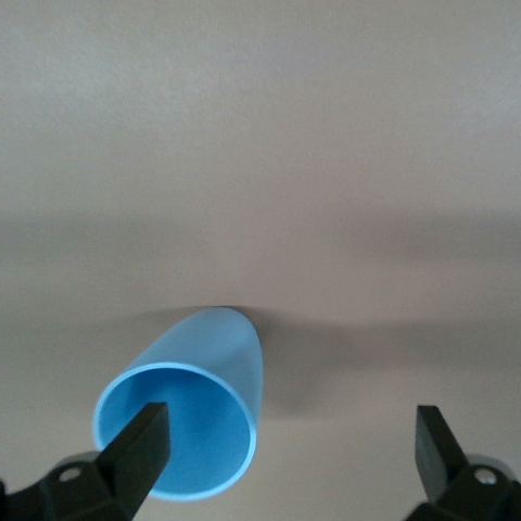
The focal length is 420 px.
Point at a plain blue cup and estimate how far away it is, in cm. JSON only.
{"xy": [202, 368], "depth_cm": 20.0}
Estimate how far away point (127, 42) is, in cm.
25.1
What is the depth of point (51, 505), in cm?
9.4
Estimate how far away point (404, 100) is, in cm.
26.2
